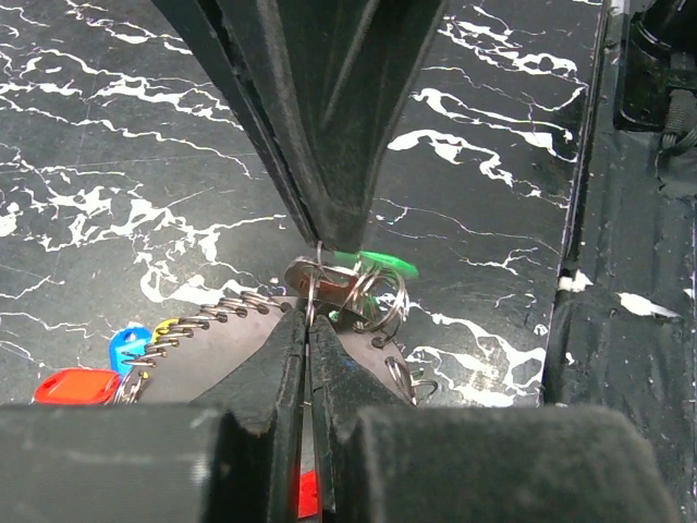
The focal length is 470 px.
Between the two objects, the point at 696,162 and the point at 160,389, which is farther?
the point at 696,162

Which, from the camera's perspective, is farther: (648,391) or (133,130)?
(133,130)

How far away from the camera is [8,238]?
26.5 centimetres

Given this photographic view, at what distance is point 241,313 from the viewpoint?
0.16 meters

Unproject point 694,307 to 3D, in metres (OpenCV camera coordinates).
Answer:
(0.183, 0.025, 0.261)

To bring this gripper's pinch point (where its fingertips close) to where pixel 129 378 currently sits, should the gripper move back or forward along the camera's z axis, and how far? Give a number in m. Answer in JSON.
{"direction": "forward", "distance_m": 0.024}

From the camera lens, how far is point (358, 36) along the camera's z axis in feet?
0.38

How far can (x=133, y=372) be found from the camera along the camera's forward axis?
0.560 feet

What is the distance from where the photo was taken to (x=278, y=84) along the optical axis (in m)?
0.11

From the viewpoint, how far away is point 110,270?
0.842ft

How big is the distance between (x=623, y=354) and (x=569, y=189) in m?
0.10

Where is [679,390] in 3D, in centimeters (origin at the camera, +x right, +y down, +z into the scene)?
(16.0, 6.3, 23.8)

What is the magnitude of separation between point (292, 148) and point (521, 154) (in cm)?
23.3

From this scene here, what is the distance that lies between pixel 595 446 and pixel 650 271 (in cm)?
28.3

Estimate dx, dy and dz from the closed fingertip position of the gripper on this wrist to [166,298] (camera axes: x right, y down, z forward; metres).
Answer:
(-0.086, 0.001, 0.101)

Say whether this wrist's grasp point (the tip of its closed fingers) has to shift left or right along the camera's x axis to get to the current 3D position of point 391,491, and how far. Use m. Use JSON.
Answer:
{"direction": "right", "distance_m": 0.016}

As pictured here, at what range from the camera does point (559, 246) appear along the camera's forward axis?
276 millimetres

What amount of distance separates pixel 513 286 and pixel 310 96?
18.4cm

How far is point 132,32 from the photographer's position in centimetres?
36.3

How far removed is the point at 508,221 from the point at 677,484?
0.488ft

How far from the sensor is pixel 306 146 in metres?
0.12

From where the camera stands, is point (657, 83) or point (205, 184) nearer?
point (205, 184)

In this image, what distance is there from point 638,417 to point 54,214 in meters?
0.34

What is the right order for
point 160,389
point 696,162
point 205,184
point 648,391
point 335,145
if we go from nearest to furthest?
point 335,145 → point 160,389 → point 648,391 → point 205,184 → point 696,162

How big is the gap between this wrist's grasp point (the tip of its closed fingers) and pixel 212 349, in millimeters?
39

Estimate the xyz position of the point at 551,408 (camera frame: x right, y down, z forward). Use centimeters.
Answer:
(1.4, 1.0, 3.4)

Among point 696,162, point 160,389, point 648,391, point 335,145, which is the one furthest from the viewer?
point 696,162
